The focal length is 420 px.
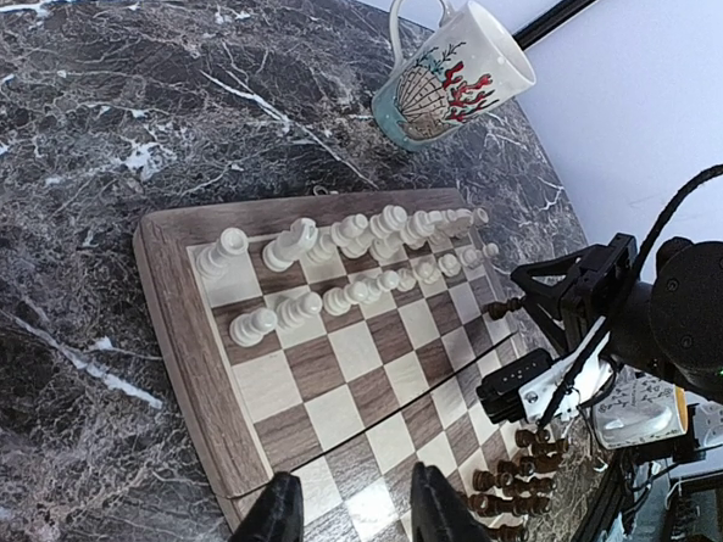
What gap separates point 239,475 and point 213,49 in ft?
0.979

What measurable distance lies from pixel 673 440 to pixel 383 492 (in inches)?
21.52

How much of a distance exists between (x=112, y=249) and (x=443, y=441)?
0.231 meters

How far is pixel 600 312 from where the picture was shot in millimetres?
235

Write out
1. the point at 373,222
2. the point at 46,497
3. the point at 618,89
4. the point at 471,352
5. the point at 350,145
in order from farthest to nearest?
the point at 618,89 > the point at 350,145 > the point at 471,352 > the point at 373,222 > the point at 46,497

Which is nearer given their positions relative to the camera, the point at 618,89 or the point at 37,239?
the point at 37,239

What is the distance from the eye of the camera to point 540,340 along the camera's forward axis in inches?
17.34

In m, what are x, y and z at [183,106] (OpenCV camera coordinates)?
(-0.119, -0.111, 0.249)

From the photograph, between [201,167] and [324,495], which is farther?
[201,167]

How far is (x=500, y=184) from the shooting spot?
51.3 centimetres

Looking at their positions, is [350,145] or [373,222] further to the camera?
[350,145]

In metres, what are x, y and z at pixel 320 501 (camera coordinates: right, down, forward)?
(-0.020, 0.117, 0.190)

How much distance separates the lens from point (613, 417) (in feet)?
1.465

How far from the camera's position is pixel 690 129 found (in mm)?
565

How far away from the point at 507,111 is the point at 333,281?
560mm

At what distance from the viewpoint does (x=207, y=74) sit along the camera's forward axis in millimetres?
271

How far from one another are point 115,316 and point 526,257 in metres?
0.447

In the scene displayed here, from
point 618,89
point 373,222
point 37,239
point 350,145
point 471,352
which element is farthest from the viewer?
point 618,89

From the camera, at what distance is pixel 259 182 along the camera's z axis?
0.270 m

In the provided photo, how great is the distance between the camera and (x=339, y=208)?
0.897 ft

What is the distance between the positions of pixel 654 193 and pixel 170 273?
0.789 meters

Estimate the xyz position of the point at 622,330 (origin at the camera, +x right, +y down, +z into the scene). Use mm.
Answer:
(163, 38, 225)

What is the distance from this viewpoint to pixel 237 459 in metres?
0.173
